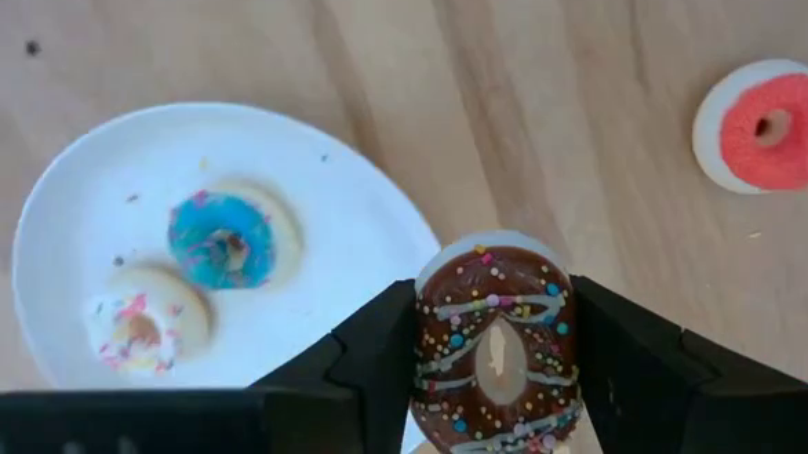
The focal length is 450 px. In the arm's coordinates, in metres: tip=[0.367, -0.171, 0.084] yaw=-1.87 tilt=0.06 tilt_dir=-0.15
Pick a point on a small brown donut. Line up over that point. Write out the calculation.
Small brown donut: at (498, 405)
Going straight down, the gripper lands at: (486, 288)
Gap right in the picture ~ 0.001 m
Gap up in the picture ~ -0.014 m
Picture right, in the arm's axes = (cos(yaw), sin(yaw)) = (cos(-1.87), sin(-1.87)) = (-0.295, -0.956)
Picture up, in the arm's axes = (-sin(yaw), cos(yaw)) = (0.956, -0.295)
Move = gap right * picture right + gap up * picture up = 0.001 * (-0.295, -0.956) + (-0.014) * (0.956, -0.295) = (-0.014, 0.003) m
New position = tip + move = (0.367, -0.171) + (-0.014, 0.003) = (0.353, -0.168) m
Length of the move = sqrt((-0.014)**2 + 0.003**2) = 0.014 m
Lined up before moving (within 0.02 m)? 0.014 < 0.02, so yes
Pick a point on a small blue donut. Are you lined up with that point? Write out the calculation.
Small blue donut: at (222, 247)
Going straight down, the gripper lands at: (486, 288)
Gap right in the picture ~ -0.104 m
Gap up in the picture ~ -0.019 m, after correcting for the viewing angle (in raw pixels, the point is above the landing spot)
Picture right, in the arm's axes = (cos(yaw), sin(yaw)) = (cos(-1.87), sin(-1.87)) = (-0.295, -0.956)
Picture up, in the arm's axes = (-sin(yaw), cos(yaw)) = (0.956, -0.295)
Move = gap right * picture right + gap up * picture up = -0.104 * (-0.295, -0.956) + (-0.019) * (0.956, -0.295) = (0.013, 0.105) m
New position = tip + move = (0.367, -0.171) + (0.013, 0.105) = (0.380, -0.066) m
Length of the move = sqrt(0.013**2 + 0.105**2) = 0.106 m
Lined up (within 0.02 m)? 0.106 >= 0.02, so no
